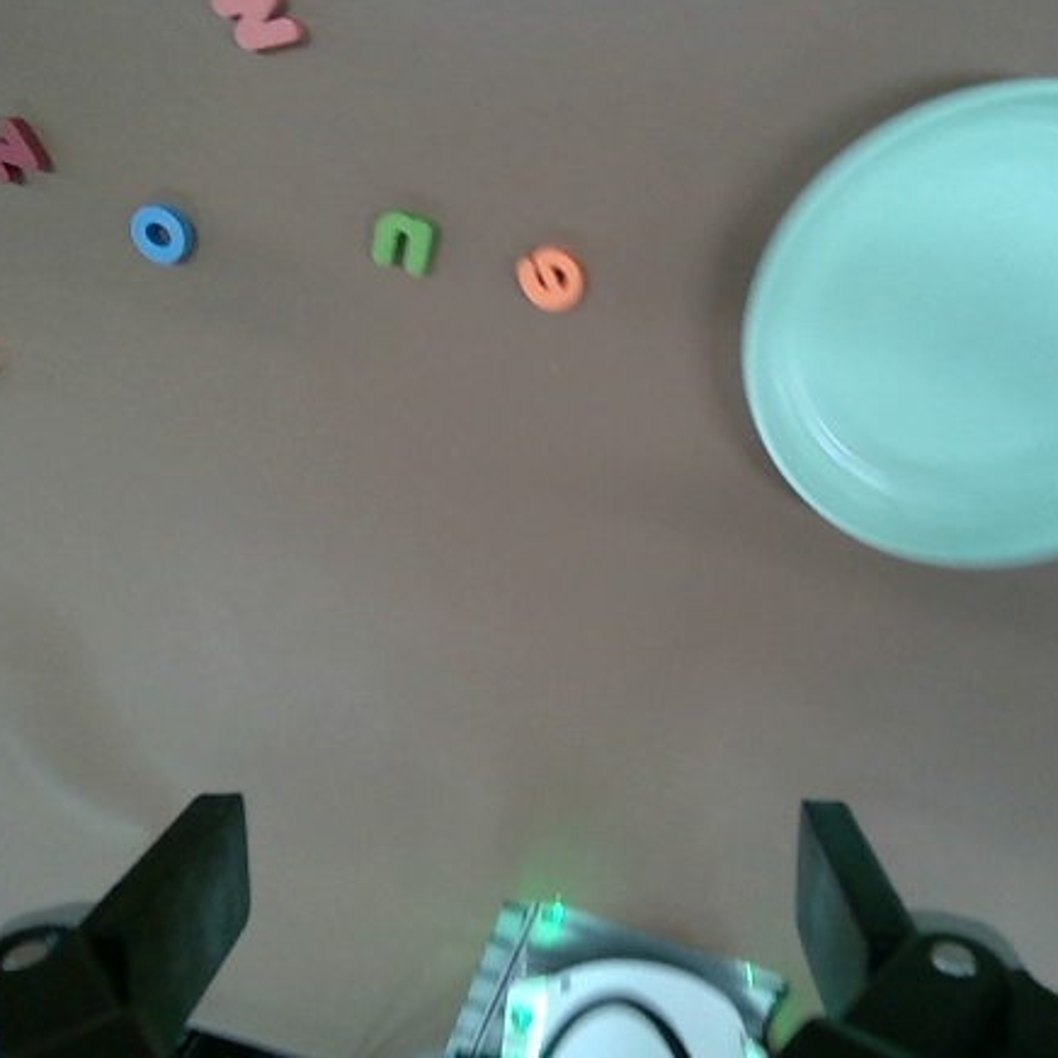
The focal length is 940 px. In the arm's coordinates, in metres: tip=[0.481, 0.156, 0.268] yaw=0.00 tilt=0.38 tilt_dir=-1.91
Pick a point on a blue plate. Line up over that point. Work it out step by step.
Blue plate: at (1015, 316)
Where the gripper would land: (645, 325)
Offset right in the picture ≈ 0.151 m
Offset up in the picture ≈ 0.011 m
Picture right, in the arm's axes = (cos(yaw), sin(yaw)) = (cos(0.00), sin(0.00)) = (1.000, 0.000)
Picture up, in the arm's axes = (-sin(yaw), cos(yaw)) = (0.000, 1.000)
Move = offset right * picture right + offset up * picture up = 0.151 * (1.000, 0.000) + 0.011 * (0.000, 1.000) = (0.151, 0.011) m
New position = tip + move = (0.481, 0.156) + (0.151, 0.011) = (0.632, 0.167) m
Distance to move = sqrt(0.151^2 + 0.011^2) = 0.151 m
Lined up already (within 0.02 m)? 0.151 >= 0.02, so no
